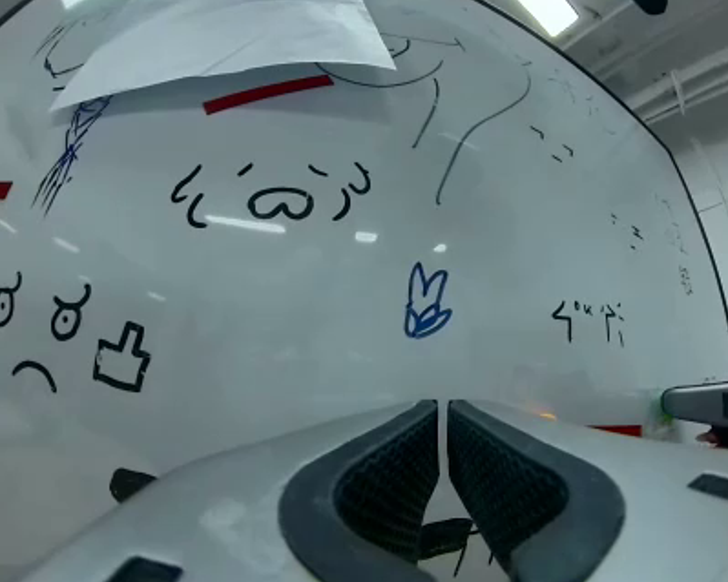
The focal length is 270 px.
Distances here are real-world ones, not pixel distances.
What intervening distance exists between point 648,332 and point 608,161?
0.217m

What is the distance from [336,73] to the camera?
0.158 m

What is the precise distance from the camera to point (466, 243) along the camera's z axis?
14.4 cm

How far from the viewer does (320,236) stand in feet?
0.419

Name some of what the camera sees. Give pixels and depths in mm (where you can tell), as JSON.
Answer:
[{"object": "paper sheet", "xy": [212, 20]}, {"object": "blue doodle", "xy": [426, 301], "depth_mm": 130}]

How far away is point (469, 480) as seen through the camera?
89 mm

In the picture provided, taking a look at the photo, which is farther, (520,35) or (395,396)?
(520,35)

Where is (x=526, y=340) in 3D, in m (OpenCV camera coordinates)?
(0.089, 0.030, 0.136)

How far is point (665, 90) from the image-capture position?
795 millimetres

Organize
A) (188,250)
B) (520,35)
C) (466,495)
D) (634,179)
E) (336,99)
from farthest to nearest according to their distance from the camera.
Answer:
1. (520,35)
2. (634,179)
3. (336,99)
4. (188,250)
5. (466,495)

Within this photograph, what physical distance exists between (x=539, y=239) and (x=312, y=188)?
0.482 ft

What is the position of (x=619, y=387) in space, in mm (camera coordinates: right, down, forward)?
(180, 77, 142)

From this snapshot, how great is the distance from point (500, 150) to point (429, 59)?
0.361 feet

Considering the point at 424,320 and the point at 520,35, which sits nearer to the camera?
the point at 424,320

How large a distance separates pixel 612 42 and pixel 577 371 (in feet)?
9.203

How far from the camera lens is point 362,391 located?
0.114m

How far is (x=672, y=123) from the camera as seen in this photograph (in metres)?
1.064

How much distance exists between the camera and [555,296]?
149 mm
